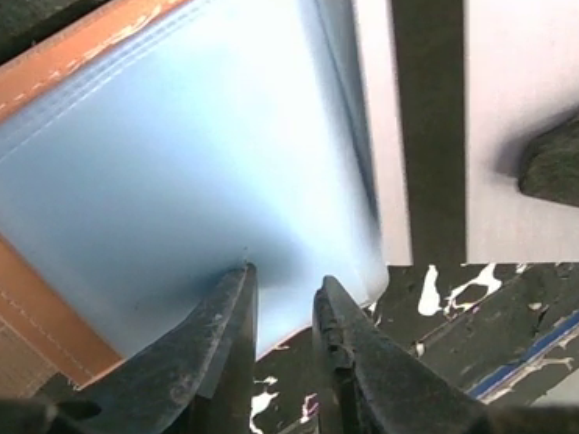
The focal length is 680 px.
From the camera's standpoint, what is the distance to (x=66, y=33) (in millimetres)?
98

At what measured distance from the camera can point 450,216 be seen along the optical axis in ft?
0.490

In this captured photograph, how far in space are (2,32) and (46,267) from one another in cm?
3.9

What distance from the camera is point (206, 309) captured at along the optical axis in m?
0.115

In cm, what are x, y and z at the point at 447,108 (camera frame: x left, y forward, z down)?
(-3.0, 12.9, -2.1)

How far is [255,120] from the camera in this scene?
118 millimetres

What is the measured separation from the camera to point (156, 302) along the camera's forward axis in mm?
132

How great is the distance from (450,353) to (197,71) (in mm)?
184

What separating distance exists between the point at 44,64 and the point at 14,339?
0.179ft

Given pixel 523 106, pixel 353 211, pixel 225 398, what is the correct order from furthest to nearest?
pixel 353 211 > pixel 523 106 > pixel 225 398

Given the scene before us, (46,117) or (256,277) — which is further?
(256,277)

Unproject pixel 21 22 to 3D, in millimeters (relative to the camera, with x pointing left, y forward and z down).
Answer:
(38, 95, -28)

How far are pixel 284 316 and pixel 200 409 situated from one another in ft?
0.264

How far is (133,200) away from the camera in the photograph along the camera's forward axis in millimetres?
114

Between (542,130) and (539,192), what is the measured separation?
0.012 meters

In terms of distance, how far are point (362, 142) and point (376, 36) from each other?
0.085 ft

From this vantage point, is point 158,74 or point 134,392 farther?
point 158,74

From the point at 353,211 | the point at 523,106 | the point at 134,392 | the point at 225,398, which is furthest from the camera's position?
the point at 353,211

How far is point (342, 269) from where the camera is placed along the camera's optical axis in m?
0.159

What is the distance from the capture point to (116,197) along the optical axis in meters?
0.112

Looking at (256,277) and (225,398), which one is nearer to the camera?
(225,398)

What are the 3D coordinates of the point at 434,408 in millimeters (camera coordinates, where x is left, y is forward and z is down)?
(-16, 75, 21)

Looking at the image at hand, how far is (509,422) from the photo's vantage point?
33 millimetres
